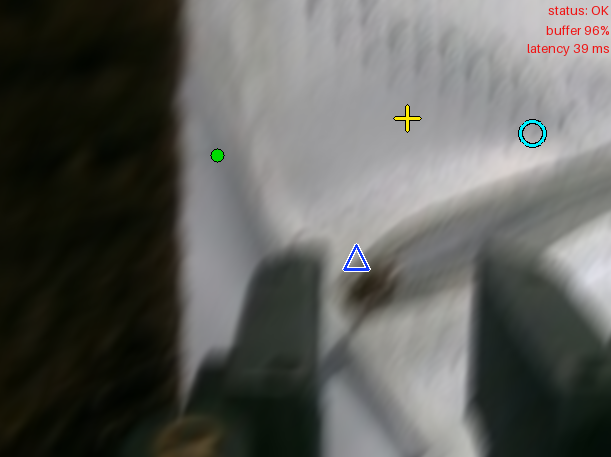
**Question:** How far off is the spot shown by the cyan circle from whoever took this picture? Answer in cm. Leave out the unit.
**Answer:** 17.4

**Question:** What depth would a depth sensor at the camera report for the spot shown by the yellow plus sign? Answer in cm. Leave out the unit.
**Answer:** 16.4

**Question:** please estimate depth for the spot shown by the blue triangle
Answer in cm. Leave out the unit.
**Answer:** 16.0

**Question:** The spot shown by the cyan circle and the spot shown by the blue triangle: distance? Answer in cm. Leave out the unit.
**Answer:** 4.9

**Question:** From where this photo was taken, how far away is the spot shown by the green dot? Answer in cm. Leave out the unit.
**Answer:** 17.7

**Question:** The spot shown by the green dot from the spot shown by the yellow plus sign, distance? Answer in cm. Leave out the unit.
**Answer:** 4.3

